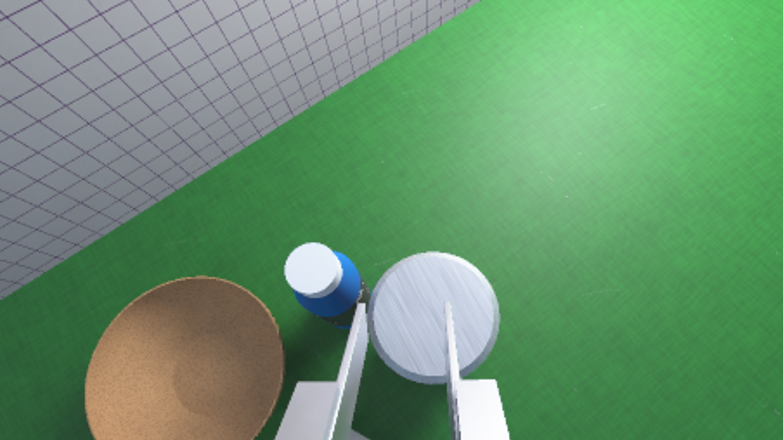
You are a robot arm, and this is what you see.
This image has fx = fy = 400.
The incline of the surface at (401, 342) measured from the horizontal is 0 deg.
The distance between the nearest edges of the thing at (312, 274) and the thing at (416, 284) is 1.6 centimetres.
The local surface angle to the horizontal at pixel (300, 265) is 0 deg.
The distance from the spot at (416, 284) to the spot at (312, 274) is 5.9 centimetres.
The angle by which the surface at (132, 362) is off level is 43 deg.
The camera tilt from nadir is 23 deg.
